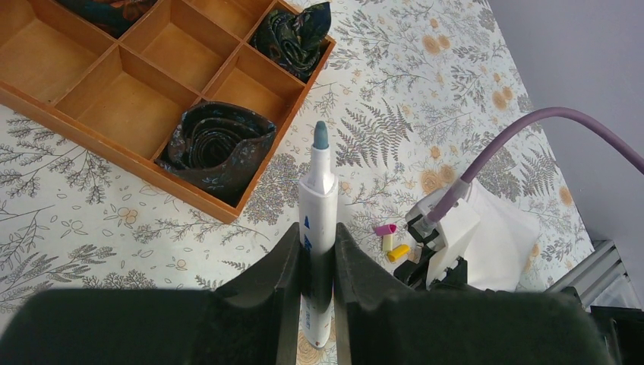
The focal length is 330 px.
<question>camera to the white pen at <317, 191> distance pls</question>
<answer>98 mm</answer>
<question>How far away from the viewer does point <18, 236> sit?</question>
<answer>266 mm</answer>
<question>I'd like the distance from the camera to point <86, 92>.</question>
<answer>291 mm</answer>
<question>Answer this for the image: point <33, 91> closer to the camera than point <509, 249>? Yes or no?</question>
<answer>yes</answer>
